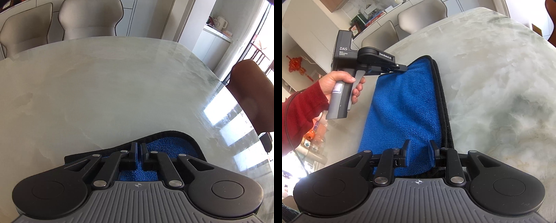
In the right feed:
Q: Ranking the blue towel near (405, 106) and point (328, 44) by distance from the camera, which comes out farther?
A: point (328, 44)
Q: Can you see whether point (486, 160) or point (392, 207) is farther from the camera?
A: point (486, 160)
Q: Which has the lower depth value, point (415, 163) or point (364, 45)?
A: point (415, 163)
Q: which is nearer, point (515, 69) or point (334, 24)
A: point (515, 69)
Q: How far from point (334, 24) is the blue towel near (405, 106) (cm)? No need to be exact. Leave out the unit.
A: 163
